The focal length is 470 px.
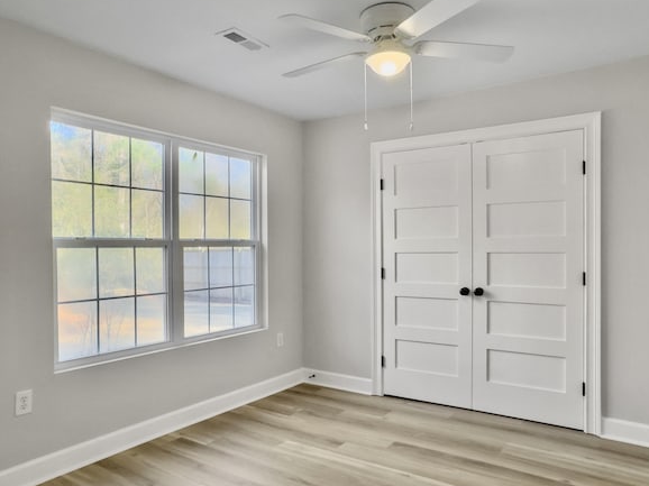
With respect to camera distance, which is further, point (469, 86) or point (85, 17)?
point (469, 86)

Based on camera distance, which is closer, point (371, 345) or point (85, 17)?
point (85, 17)

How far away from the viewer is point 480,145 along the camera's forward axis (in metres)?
3.70

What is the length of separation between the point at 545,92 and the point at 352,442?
2.83m

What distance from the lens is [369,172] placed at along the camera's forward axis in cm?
425

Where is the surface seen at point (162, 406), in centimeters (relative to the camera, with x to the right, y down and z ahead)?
(-115, 116, 331)

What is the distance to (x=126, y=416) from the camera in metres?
3.07

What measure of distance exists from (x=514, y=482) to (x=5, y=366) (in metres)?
2.83

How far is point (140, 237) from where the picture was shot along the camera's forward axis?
3.26 meters

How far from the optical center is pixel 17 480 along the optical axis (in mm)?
2490

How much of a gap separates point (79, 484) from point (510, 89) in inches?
152

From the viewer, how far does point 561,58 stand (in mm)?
3123

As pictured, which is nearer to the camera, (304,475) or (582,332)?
(304,475)

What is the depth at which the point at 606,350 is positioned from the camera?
323 cm

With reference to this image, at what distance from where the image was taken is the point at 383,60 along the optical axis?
8.06ft

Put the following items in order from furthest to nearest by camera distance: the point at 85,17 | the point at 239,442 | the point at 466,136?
the point at 466,136 → the point at 239,442 → the point at 85,17

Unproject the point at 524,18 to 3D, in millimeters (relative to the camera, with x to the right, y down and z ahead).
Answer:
(1069, -1197, 2549)

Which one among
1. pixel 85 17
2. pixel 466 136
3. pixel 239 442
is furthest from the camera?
pixel 466 136

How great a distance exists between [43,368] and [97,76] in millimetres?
1769

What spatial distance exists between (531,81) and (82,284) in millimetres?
3404

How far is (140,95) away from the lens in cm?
320

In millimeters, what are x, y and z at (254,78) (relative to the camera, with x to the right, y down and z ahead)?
(-507, -1189, 3432)

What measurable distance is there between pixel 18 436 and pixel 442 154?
135 inches
